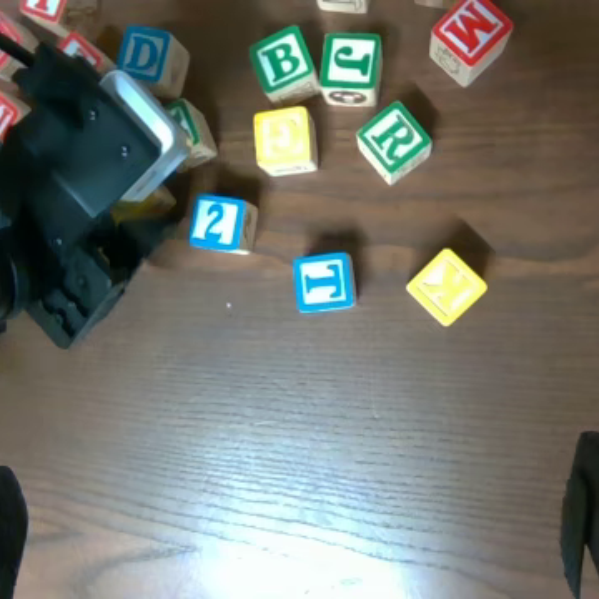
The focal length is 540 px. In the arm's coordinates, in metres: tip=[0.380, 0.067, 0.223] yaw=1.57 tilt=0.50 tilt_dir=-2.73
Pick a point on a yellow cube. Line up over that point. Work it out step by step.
Yellow cube: at (446, 285)
Going straight down, the gripper lands at: (364, 367)
Error right in the picture: about 0.045 m
Error up in the picture: about 0.047 m
Picture right, in the arm's axes = (cos(yaw), sin(yaw)) = (cos(1.57), sin(1.57)) = (0.001, 1.000)
Picture up, in the arm's axes = (-sin(yaw), cos(yaw)) = (-1.000, 0.001)
Move = error right * picture right + error up * picture up = 0.045 * (0.001, 1.000) + 0.047 * (-1.000, 0.001) = (-0.047, 0.045) m
Goal = tip + move = (0.380, 0.067) + (-0.047, 0.045) = (0.333, 0.112) m
Length of the move = sqrt((-0.047)^2 + 0.045^2) = 0.065 m
Lined up to begin with (within 0.02 m)? 0.065 >= 0.02, so no
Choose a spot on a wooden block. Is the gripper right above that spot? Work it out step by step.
Wooden block: at (391, 138)
Going straight down, the gripper lands at: (364, 367)
Error right in the picture: about 0.017 m
Error up in the picture: about 0.125 m
Picture right, in the arm's axes = (cos(yaw), sin(yaw)) = (cos(1.57), sin(1.57)) = (0.001, 1.000)
Picture up, in the arm's axes = (-sin(yaw), cos(yaw)) = (-1.000, 0.001)
Move = error right * picture right + error up * picture up = 0.017 * (0.001, 1.000) + 0.125 * (-1.000, 0.001) = (-0.125, 0.017) m
Goal = tip + move = (0.380, 0.067) + (-0.125, 0.017) = (0.255, 0.084) m
Length of the move = sqrt((-0.125)^2 + 0.017^2) = 0.126 m
Lined up (within 0.02 m)? 0.126 >= 0.02, so no
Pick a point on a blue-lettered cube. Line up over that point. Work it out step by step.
Blue-lettered cube: at (325, 285)
Going straight down, the gripper lands at: (364, 367)
Error right in the picture: about -0.019 m
Error up in the picture: about 0.048 m
Picture right, in the arm's axes = (cos(yaw), sin(yaw)) = (cos(1.57), sin(1.57)) = (0.001, 1.000)
Picture up, in the arm's axes = (-sin(yaw), cos(yaw)) = (-1.000, 0.001)
Move = error right * picture right + error up * picture up = -0.019 * (0.001, 1.000) + 0.048 * (-1.000, 0.001) = (-0.048, -0.019) m
Goal = tip + move = (0.380, 0.067) + (-0.048, -0.019) = (0.332, 0.048) m
Length of the move = sqrt((-0.048)^2 + (-0.019)^2) = 0.052 m
Lined up to begin with (within 0.02 m)? 0.052 >= 0.02, so no
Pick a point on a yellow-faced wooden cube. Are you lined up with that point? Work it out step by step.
Yellow-faced wooden cube: at (285, 130)
Going straight down, the gripper lands at: (364, 367)
Error right in the picture: about -0.041 m
Error up in the picture: about 0.133 m
Picture right, in the arm's axes = (cos(yaw), sin(yaw)) = (cos(1.57), sin(1.57)) = (0.001, 1.000)
Picture up, in the arm's axes = (-sin(yaw), cos(yaw)) = (-1.000, 0.001)
Move = error right * picture right + error up * picture up = -0.041 * (0.001, 1.000) + 0.133 * (-1.000, 0.001) = (-0.133, -0.041) m
Goal = tip + move = (0.380, 0.067) + (-0.133, -0.041) = (0.247, 0.026) m
Length of the move = sqrt((-0.133)^2 + (-0.041)^2) = 0.139 m
Lined up (within 0.02 m)? 0.139 >= 0.02, so no
